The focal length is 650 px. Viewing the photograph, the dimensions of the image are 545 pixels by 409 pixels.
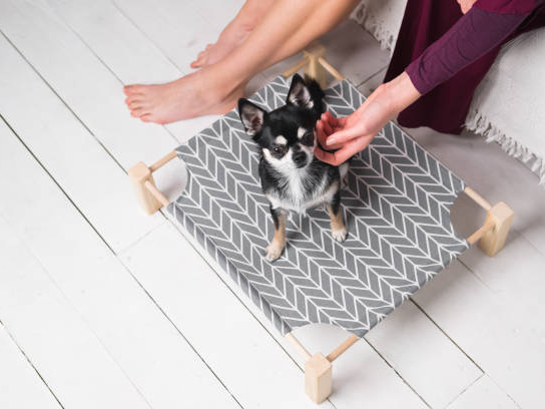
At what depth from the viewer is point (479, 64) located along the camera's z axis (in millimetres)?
1545

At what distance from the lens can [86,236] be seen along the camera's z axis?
1.82 metres

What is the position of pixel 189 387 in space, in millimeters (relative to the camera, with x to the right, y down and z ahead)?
(-205, 453, 1612)

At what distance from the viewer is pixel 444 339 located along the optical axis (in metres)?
1.64

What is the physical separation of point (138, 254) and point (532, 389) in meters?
1.06

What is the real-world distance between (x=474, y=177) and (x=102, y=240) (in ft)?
3.49

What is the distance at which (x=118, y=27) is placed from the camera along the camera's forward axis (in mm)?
2156

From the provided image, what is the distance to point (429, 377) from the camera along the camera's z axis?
62.9 inches

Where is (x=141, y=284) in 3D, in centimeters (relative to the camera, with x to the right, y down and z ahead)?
(-35, 21, 175)

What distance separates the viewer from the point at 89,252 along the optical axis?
180cm

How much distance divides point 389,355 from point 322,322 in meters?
0.25

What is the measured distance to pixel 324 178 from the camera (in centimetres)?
146

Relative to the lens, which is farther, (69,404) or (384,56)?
(384,56)

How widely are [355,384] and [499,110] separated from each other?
0.78m

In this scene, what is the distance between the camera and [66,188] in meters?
1.90

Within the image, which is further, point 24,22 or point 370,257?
point 24,22

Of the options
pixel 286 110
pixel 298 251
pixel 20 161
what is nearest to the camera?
pixel 286 110

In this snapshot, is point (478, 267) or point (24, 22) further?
point (24, 22)

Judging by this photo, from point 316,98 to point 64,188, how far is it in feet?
2.79

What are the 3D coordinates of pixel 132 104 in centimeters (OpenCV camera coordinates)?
(-42, -30, 197)

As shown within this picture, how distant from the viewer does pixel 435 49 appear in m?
1.32

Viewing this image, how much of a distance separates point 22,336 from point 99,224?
36cm

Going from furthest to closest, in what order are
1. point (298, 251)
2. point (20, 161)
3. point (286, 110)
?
point (20, 161)
point (298, 251)
point (286, 110)
